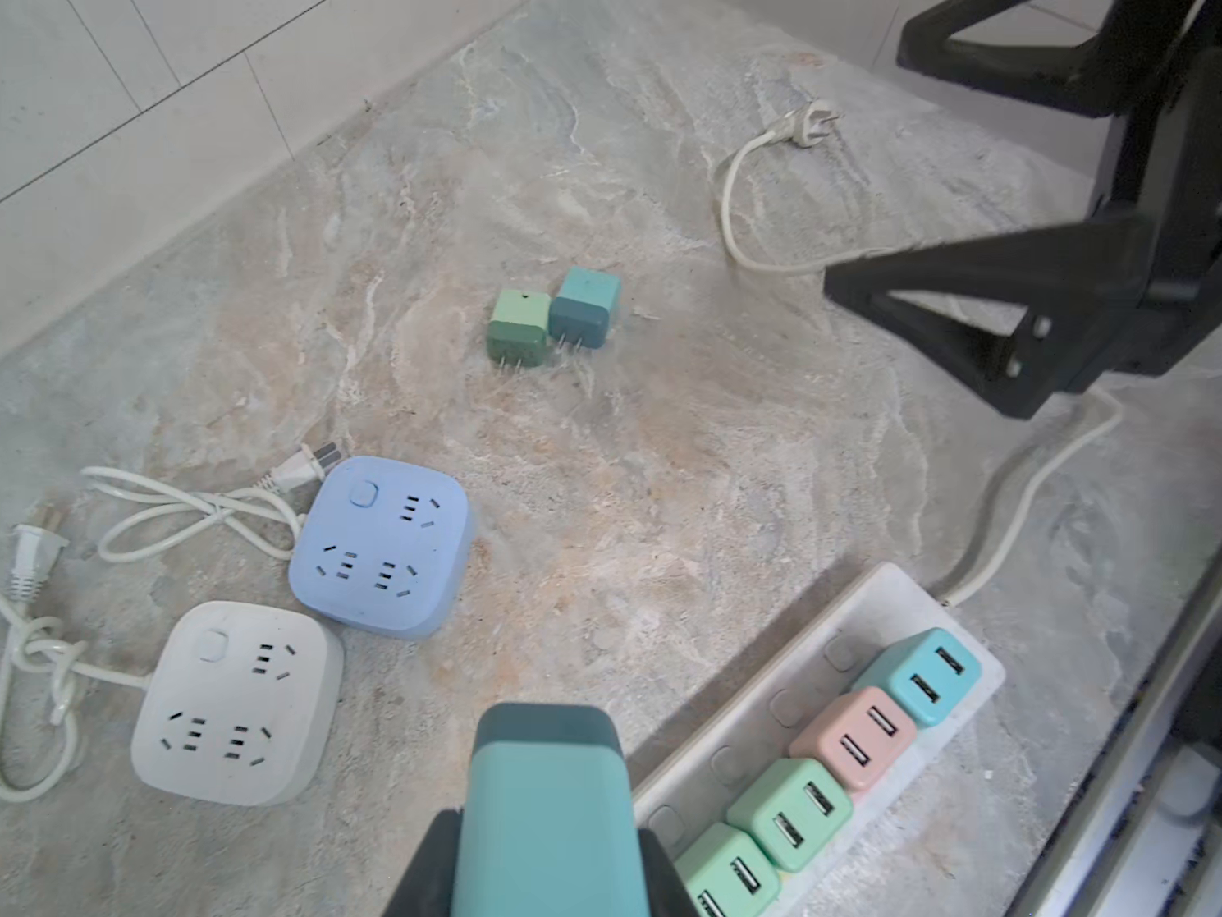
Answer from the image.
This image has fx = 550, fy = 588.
Quick check: width of the white square socket block? No need to be exact. Reply in plain English.
105 millimeters

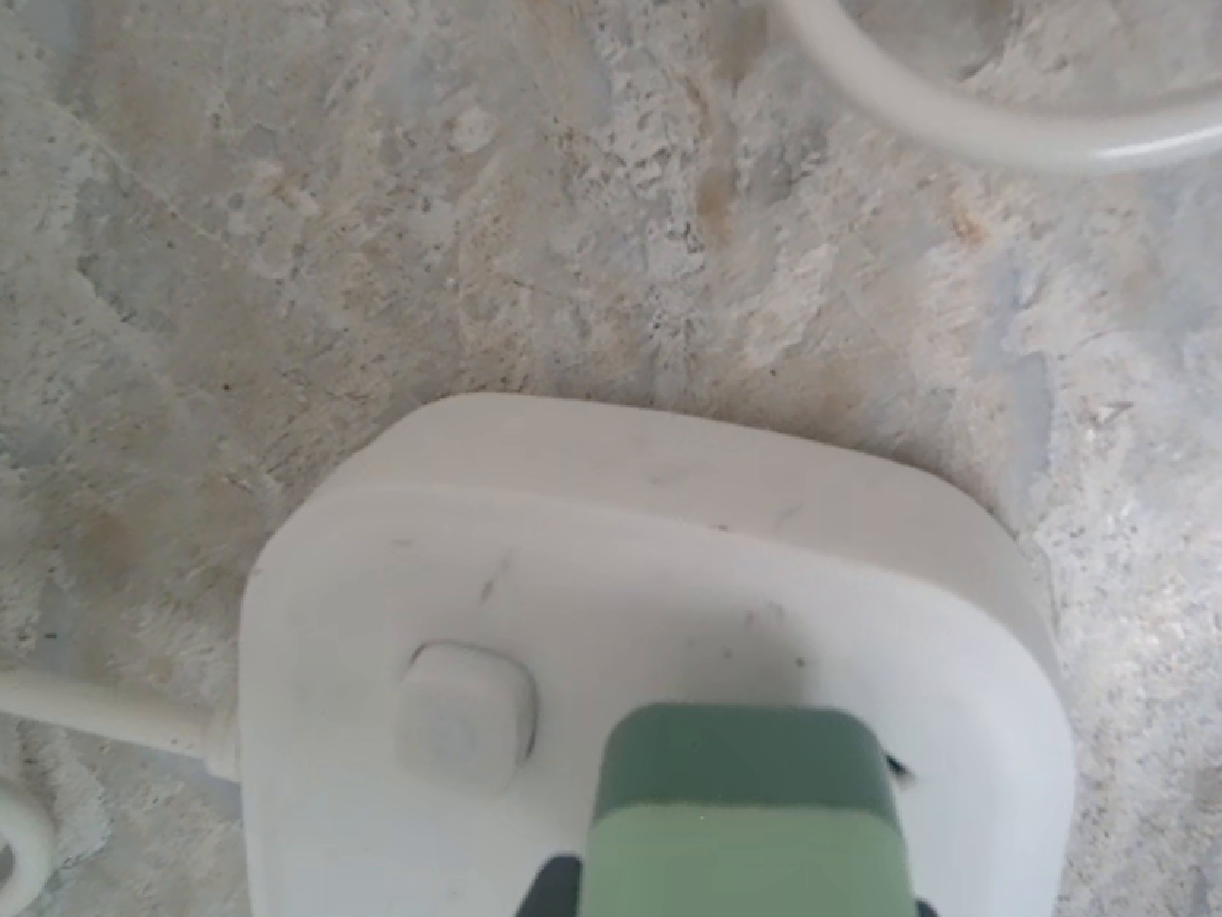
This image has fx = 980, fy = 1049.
Quick check: width of the push button? No need to be exact. Reply in plain English.
16 millimeters

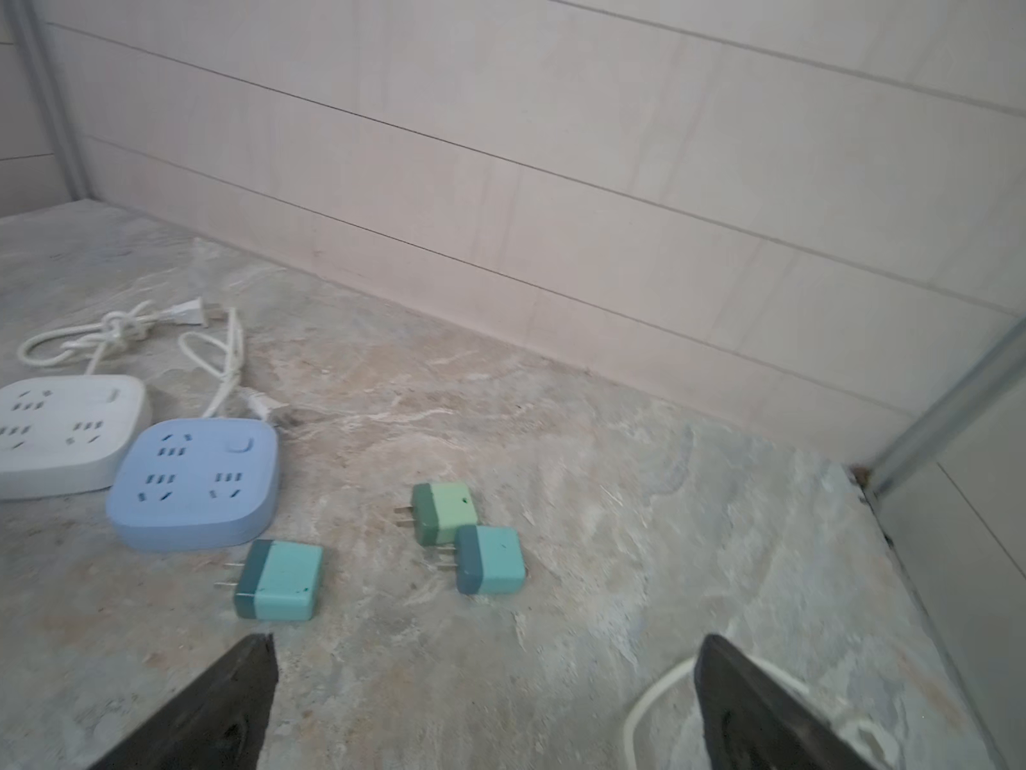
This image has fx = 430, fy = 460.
Quick check: width of the single loose plug? No need to be exact. Reply in plain English.
47 millimeters

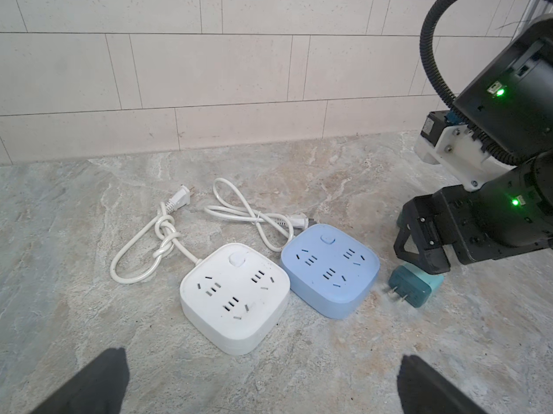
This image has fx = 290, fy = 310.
Quick check: width of the white socket cube? No need to be exact. Reply in plain English.
101 millimeters

